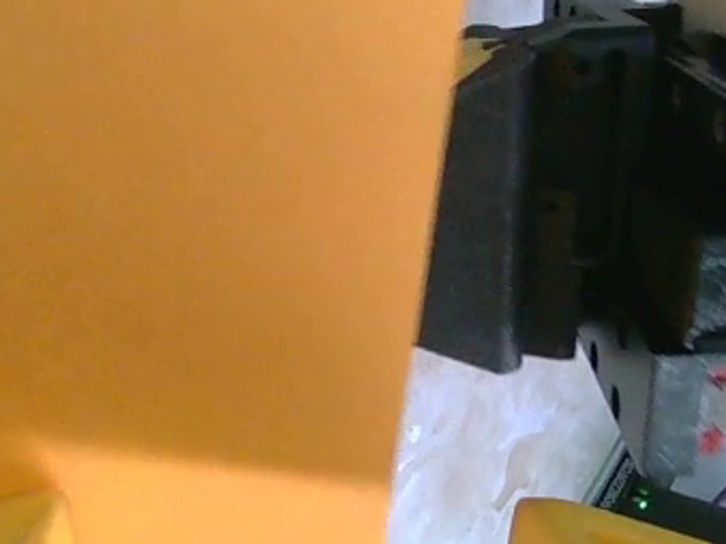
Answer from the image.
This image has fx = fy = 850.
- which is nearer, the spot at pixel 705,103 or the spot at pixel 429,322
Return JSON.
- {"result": "spot at pixel 705,103"}
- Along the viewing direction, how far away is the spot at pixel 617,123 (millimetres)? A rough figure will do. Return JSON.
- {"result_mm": 149}
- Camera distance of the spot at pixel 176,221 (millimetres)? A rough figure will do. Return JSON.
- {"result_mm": 83}
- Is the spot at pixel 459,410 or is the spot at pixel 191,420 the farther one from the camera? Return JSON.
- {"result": "spot at pixel 459,410"}
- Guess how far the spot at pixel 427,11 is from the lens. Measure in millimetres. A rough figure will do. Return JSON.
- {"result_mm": 75}
